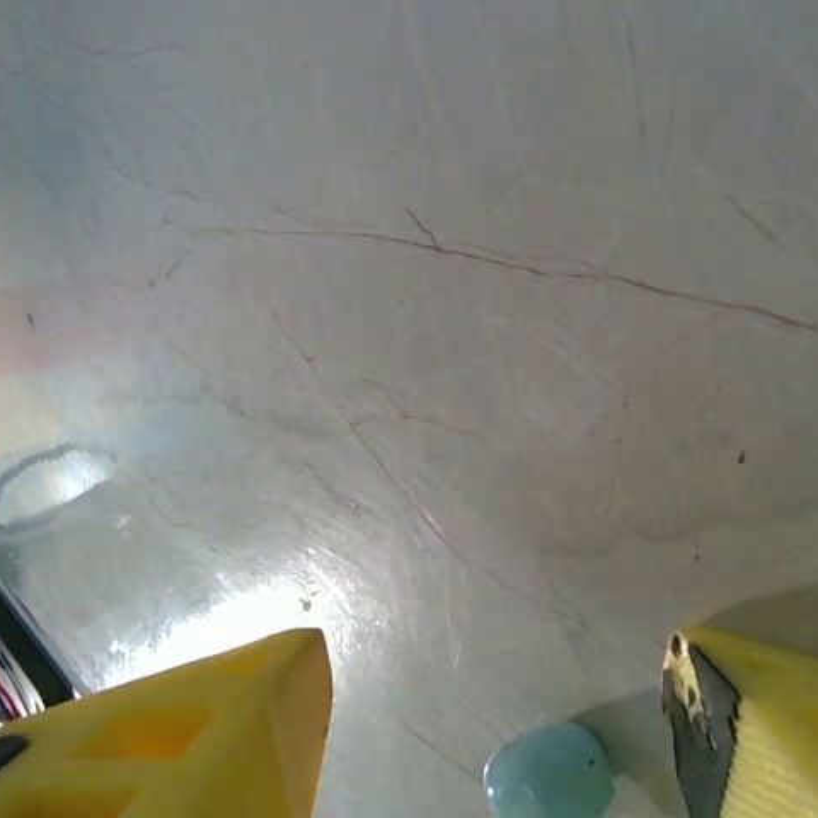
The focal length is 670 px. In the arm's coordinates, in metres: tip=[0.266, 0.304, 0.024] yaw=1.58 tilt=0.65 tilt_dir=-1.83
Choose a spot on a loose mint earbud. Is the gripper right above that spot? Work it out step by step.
Loose mint earbud: pixel (546, 772)
Spot straight below the gripper: (555, 616)
Error right in the picture ≈ 0.003 m
Error up in the picture ≈ -0.023 m
Picture right, in the arm's axes = (cos(yaw), sin(yaw)) = (cos(1.58), sin(1.58)) = (-0.009, 1.000)
Picture up, in the arm's axes = (-sin(yaw), cos(yaw)) = (-1.000, -0.009)
Move = error right * picture right + error up * picture up = 0.003 * (-0.009, 1.000) + (-0.023) * (-1.000, -0.009) = (0.023, 0.003) m
Target = tip + move = (0.266, 0.304) + (0.023, 0.003) = (0.289, 0.307) m
Distance to move = sqrt(0.023^2 + 0.003^2) = 0.023 m
Lined up (within 0.02 m)? 0.023 >= 0.02, so no
